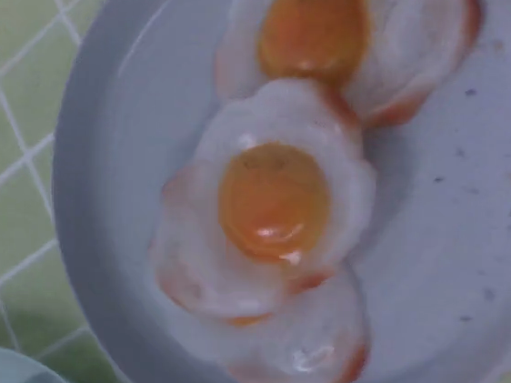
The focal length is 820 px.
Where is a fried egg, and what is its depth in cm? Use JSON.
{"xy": [366, 26], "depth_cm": 26.4}
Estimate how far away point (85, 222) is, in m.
0.329
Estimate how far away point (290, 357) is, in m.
0.284
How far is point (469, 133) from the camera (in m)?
0.251
